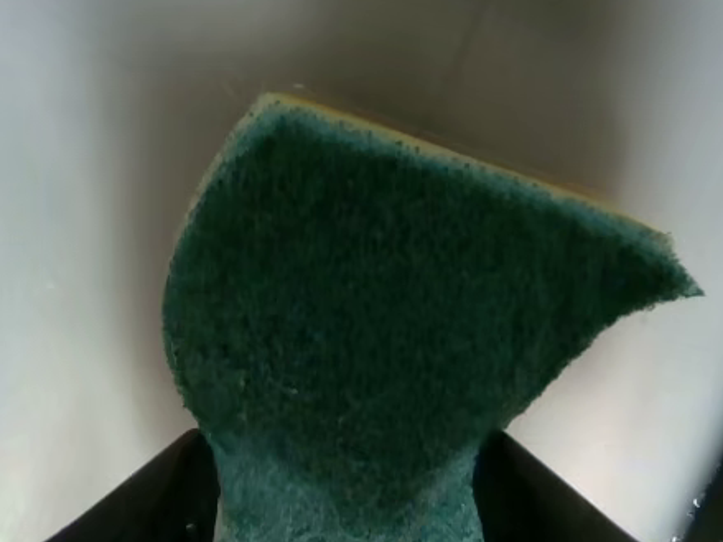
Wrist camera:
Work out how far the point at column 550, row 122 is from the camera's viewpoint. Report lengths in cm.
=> Around 9.3 centimeters.
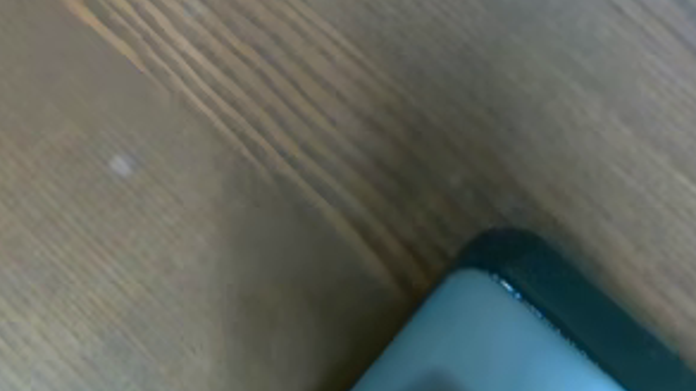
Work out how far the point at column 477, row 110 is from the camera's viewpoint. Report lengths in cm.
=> Around 38.7 centimeters.
